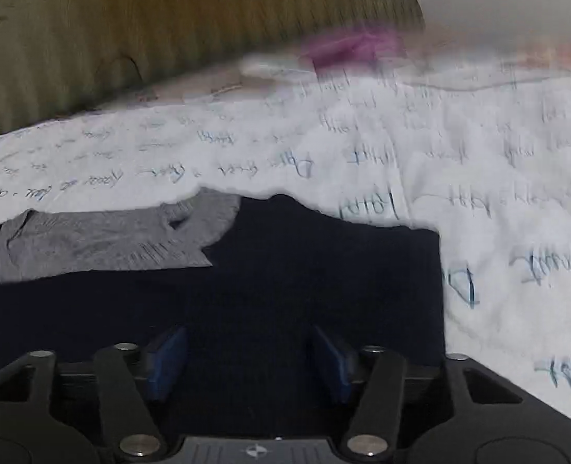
Q1. Estimate depth: pixel (291, 48). A rough figure will do.
A1. ~112 cm

Q2. Estimate depth: pixel (132, 379). A rough figure will do.
A2. ~8 cm

Q3. Estimate depth: pixel (379, 0). A rough figure will do.
A3. ~140 cm

Q4. Estimate depth: pixel (341, 59). A rough figure will do.
A4. ~71 cm

Q5. Estimate depth: pixel (276, 276). A rough figure will do.
A5. ~18 cm

Q6. Estimate depth: pixel (377, 286). A rough figure will do.
A6. ~16 cm

Q7. Judging from the image, how far is pixel (291, 48) from pixel (341, 59)? A rough figure will do.
A7. ~49 cm

